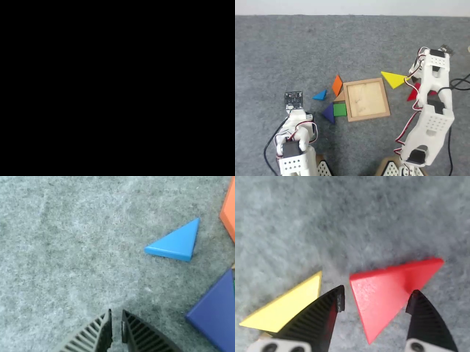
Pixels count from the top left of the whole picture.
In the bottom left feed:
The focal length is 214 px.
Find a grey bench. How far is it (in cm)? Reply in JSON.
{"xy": [55, 243], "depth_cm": 16.6}
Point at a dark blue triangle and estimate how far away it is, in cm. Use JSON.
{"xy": [219, 315], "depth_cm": 14.4}
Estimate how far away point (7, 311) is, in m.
0.157
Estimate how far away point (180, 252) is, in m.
0.155
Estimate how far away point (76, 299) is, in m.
0.159
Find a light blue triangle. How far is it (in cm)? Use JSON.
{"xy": [176, 245], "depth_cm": 15.6}
